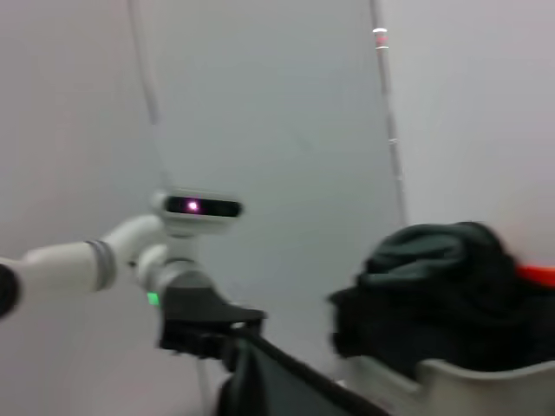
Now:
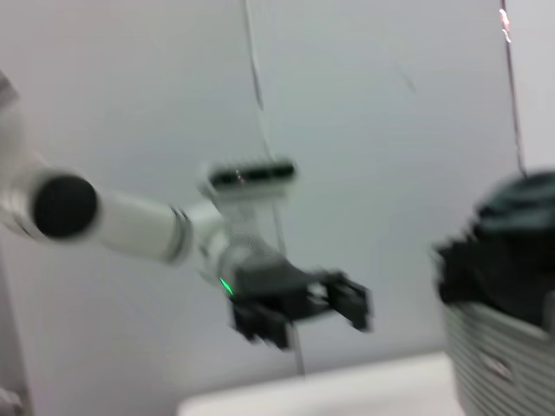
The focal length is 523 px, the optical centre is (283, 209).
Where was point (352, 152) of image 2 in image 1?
[252, 198]
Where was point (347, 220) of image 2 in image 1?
[250, 263]
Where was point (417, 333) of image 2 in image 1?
[317, 362]
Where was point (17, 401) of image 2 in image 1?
out of view
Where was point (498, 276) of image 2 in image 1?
[382, 330]
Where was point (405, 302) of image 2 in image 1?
[305, 335]
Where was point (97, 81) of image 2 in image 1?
out of view
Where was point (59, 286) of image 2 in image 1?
out of view
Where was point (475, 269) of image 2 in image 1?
[363, 323]
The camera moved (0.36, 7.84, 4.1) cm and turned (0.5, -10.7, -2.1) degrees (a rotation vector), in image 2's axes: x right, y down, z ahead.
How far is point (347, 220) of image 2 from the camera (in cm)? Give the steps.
Same point in image 1: (250, 263)
Lens distortion: small
Without the rotation = (250, 263) rotated by (-0.5, 10.7, 2.1) degrees = (346, 268)
Disparity in y = 268 - 220 = 48 px
Pixels from centre = 268 - 209 = 59 px
Depth = (focal length * move down - pixels from centre * move ahead) / disparity = (523 * 7.84 - 59 * 4.1) / 48 = (4100.32 - 241.9) / 48 = 3858.42 / 48 = 80.4 cm
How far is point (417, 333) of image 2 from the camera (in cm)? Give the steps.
Same point in image 1: (317, 362)
Lens distortion: small
Without the rotation = (317, 362) rotated by (-0.5, 10.7, 2.1) degrees = (412, 375)
Disparity in y = 375 - 333 = 42 px
Pixels from centre = 375 - 209 = 166 px
Depth = (focal length * move down - pixels from centre * move ahead) / disparity = (523 * 7.84 - 166 * 4.1) / 42 = (4100.32 - 680.6) / 42 = 3419.72 / 42 = 81.4 cm
